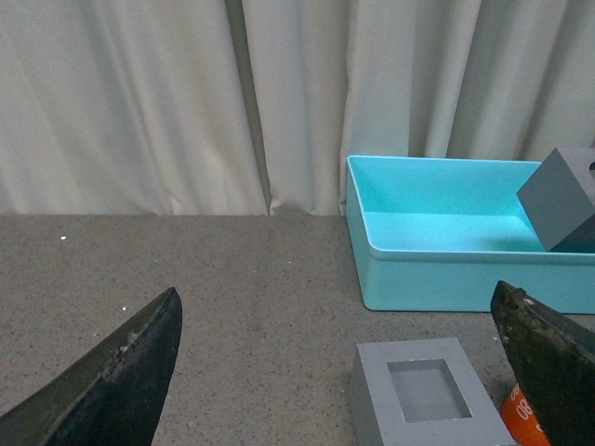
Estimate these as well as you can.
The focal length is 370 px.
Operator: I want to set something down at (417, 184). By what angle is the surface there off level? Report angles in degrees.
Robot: About 90°.
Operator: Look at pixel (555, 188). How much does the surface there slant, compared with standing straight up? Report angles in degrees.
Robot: About 9°.
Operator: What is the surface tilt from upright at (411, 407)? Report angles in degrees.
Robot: About 84°.
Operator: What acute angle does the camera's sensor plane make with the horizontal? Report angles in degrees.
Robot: About 57°.
